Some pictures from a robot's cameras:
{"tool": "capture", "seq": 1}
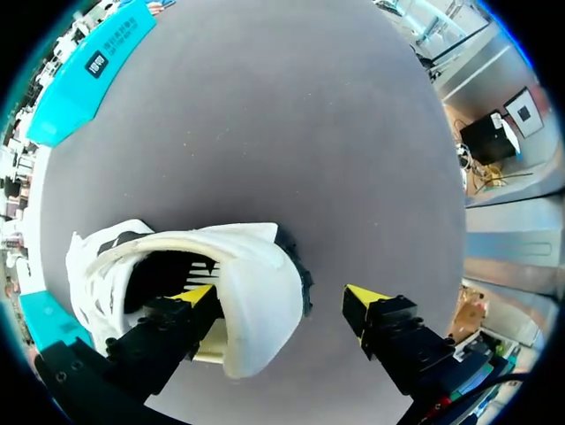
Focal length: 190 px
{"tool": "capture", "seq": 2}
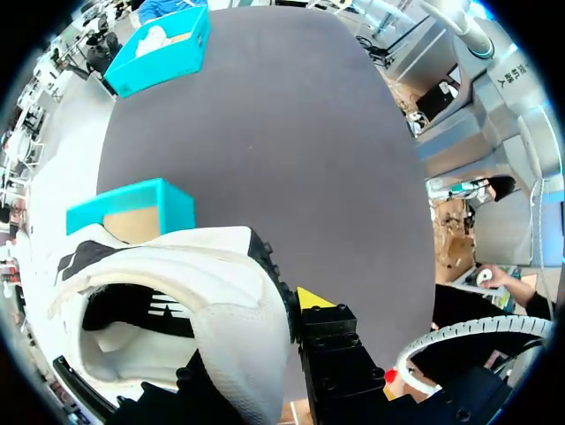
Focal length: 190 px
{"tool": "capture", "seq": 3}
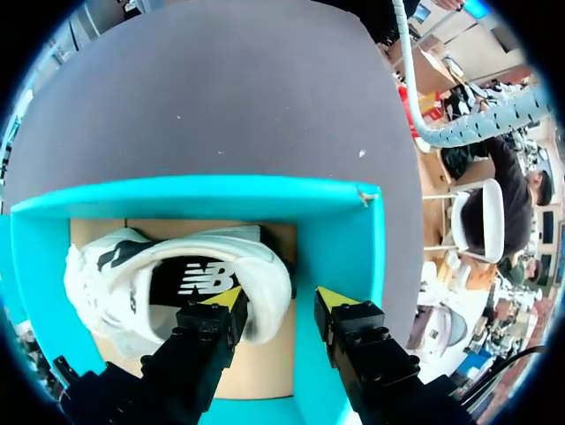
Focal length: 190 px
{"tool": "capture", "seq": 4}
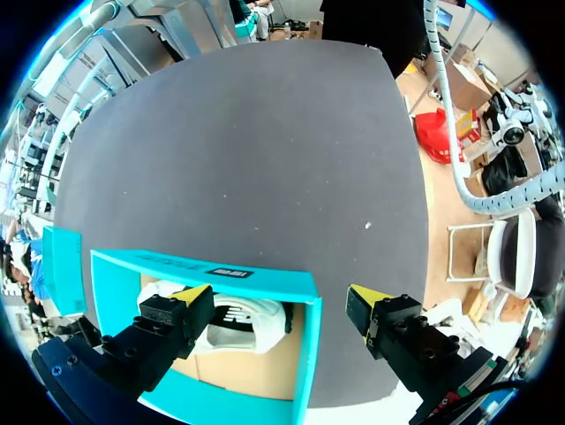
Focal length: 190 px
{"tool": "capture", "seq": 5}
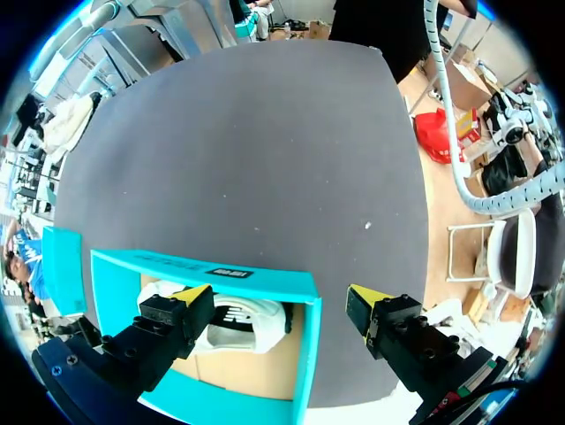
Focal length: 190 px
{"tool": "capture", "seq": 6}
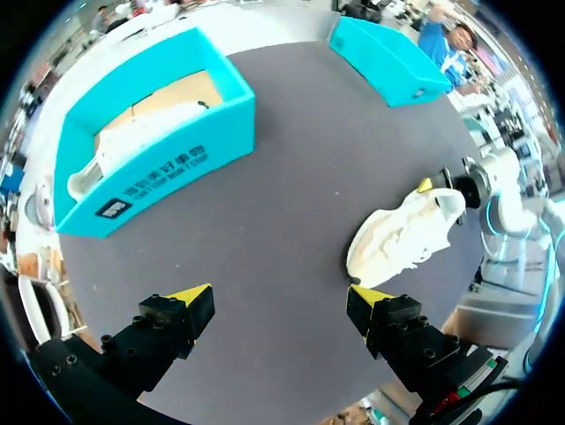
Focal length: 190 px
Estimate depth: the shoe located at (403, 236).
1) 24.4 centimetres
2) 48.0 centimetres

1)

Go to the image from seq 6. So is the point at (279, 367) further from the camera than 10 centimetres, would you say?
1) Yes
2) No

1)

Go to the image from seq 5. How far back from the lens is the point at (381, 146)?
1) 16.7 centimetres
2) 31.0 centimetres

2)

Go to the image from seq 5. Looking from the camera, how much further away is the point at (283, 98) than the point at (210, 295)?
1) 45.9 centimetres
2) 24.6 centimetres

2)

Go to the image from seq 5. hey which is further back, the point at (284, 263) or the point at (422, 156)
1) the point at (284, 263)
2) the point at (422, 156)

2)

